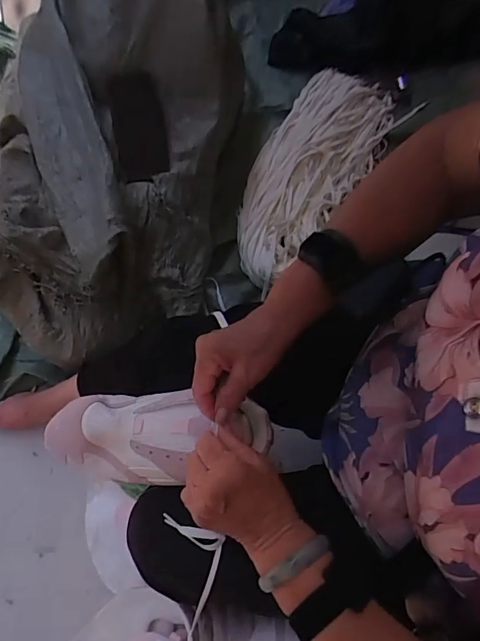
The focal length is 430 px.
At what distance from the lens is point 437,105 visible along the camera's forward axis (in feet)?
3.534

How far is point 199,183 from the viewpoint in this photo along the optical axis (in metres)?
0.831

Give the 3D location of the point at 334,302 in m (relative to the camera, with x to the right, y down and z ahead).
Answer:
(0.079, -0.012, 0.375)

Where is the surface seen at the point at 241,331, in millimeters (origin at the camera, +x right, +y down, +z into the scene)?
(0, 12, 380)

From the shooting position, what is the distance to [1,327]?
831 millimetres

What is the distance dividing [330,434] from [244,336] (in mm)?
162

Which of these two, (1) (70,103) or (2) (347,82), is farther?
(2) (347,82)

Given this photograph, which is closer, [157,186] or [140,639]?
[140,639]

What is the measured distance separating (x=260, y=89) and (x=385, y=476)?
0.963 metres

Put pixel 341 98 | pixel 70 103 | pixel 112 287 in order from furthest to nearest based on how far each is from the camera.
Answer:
pixel 341 98 → pixel 70 103 → pixel 112 287

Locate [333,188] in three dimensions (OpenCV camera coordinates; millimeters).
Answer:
(189, -261, 951)

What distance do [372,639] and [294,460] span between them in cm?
48.4

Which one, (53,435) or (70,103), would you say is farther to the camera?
(70,103)

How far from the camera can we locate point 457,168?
38.2 centimetres

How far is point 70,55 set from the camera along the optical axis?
80.3cm

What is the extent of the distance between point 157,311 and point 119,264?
0.132m

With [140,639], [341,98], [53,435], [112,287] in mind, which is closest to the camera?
[53,435]

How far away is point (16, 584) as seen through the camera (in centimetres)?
67.7

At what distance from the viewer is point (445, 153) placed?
379mm

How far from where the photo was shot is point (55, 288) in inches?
28.27

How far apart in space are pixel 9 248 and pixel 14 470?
39.4 centimetres

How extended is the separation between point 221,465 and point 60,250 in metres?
0.519

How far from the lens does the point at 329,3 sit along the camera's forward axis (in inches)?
44.93
